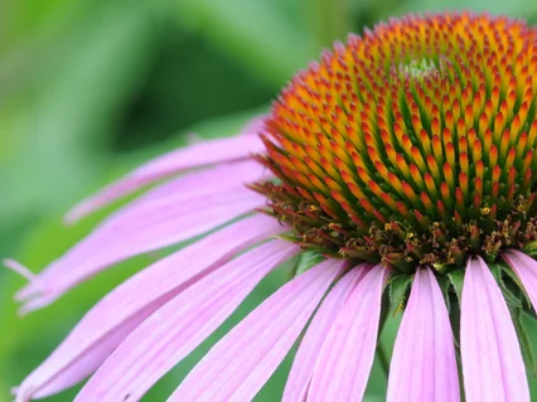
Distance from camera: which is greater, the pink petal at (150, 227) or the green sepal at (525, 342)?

The pink petal

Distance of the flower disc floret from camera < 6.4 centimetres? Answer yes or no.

No

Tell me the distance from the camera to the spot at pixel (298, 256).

14.1 centimetres

